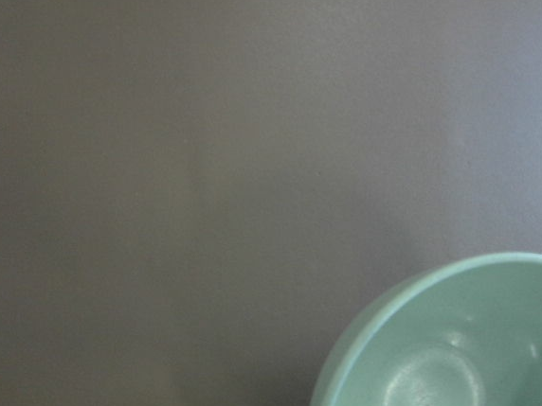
Please report the distance between the lens and the spot at column 256, row 251.
a. 8.3 inches
b. 16.0 inches
Answer: a
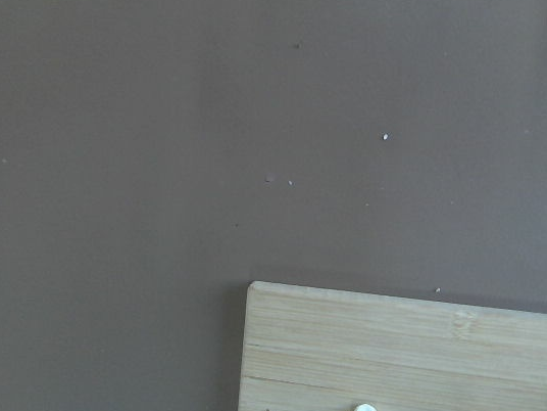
Please report the distance between the lens and the spot at column 523, row 350.
a. 56.4 inches
b. 33.3 inches
c. 19.6 inches
d. 11.6 inches
Answer: d
